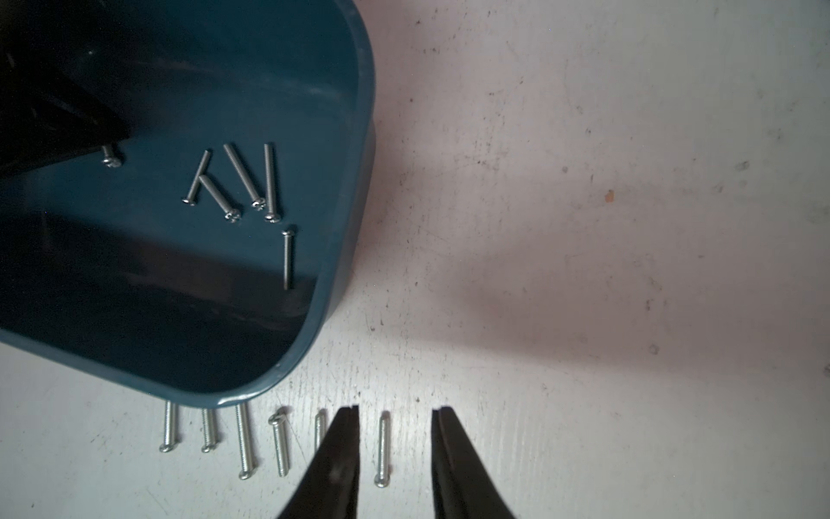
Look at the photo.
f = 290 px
The along-axis distance from the fingertips to the thin screw near <257, 202> works out to four inches.
The along-axis distance from the fingertips to the short screw near <278, 420> works out to two inches.
In my own camera frame, to point at the thin screw near <257, 202> I have to go up.
Relative to the gripper, the thin screw near <257, 202> is on the left.
Taken left-right from the claw, the short screw near <278, 420> is located three inches to the left.
